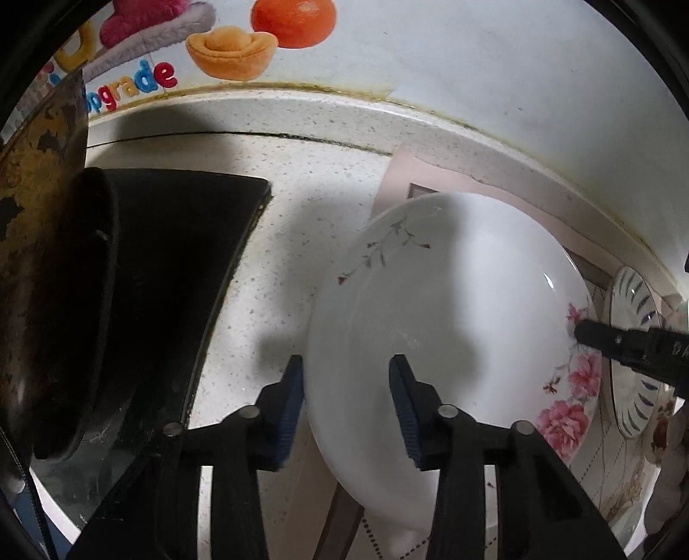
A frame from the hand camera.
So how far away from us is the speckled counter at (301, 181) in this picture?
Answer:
197 millimeters
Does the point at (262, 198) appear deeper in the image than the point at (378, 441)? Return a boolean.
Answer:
true
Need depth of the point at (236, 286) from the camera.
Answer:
165 millimeters
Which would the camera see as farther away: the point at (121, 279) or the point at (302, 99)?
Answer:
the point at (302, 99)
